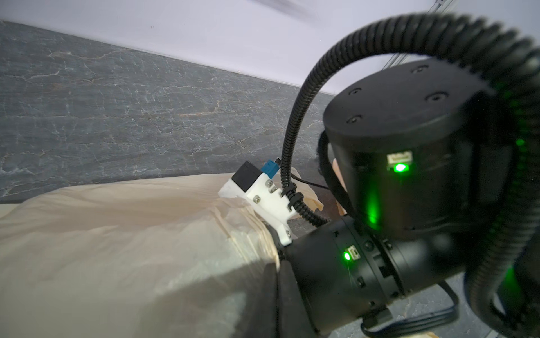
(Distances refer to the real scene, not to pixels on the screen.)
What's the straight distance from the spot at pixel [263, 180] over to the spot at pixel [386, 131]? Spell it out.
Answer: One hundred twenty-seven millimetres.
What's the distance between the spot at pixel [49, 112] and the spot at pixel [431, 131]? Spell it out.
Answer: Four hundred sixty-six millimetres.
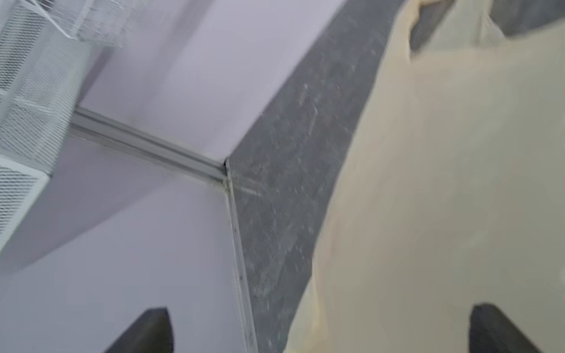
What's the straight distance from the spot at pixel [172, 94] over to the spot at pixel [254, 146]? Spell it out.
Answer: One hundred sixty-six millimetres.
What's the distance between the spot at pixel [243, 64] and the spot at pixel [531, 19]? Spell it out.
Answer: Four hundred forty-nine millimetres.
